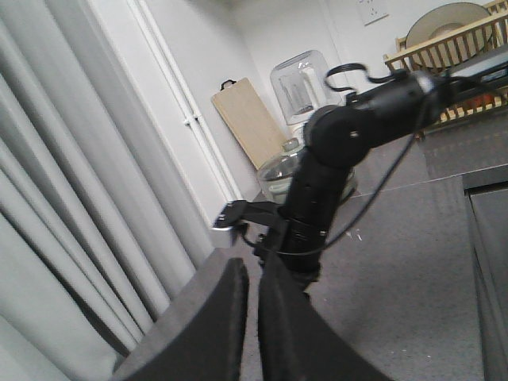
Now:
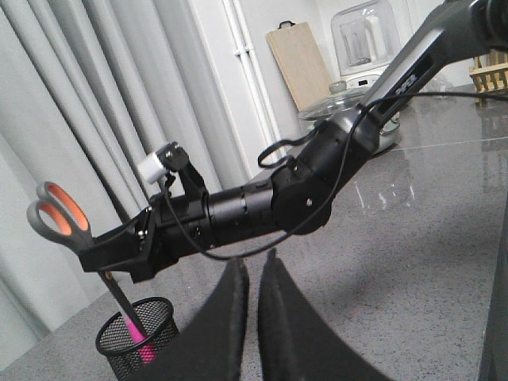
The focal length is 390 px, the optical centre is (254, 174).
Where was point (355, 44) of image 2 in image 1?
[296, 95]
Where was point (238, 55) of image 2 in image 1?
[188, 124]
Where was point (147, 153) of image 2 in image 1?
[111, 246]
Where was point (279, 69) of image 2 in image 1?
[228, 128]
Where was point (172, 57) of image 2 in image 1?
[123, 142]
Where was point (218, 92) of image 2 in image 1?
[174, 165]
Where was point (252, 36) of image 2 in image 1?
[197, 103]
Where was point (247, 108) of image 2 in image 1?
[204, 174]
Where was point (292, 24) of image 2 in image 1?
[233, 82]
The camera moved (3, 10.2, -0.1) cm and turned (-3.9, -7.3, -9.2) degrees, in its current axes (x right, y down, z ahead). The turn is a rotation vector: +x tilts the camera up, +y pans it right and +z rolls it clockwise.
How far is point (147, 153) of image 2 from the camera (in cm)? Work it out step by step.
Same point in image 1: (111, 246)
Lens distortion: small
Corrected for the turn = (111, 246) rotated by (3.9, 7.3, 9.2) degrees = (159, 198)
Shift in y = 198 - 153 = 45 px
Pixels from centre = 198 - 174 = 24 px
Depth = (focal length * move down - pixels from centre * move ahead) / shift = (390 * 10.2 - 24 * (-0.1)) / 45 = (3978 - (-2.4)) / 45 = 3980.4 / 45 = 88.5 cm
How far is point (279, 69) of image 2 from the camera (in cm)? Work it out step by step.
Same point in image 1: (228, 128)
Lens distortion: small
Corrected for the turn = (228, 128) rotated by (3.9, 7.3, 9.2) degrees = (287, 101)
Shift in y = 101 - 69 = 32 px
Pixels from centre = 101 - 174 = -73 px
Depth = (focal length * move down - pixels from centre * move ahead) / shift = (390 * 10.2 - (-73) * (-0.1)) / 32 = (3978 - 7.3) / 32 = 3970.7 / 32 = 124.1 cm
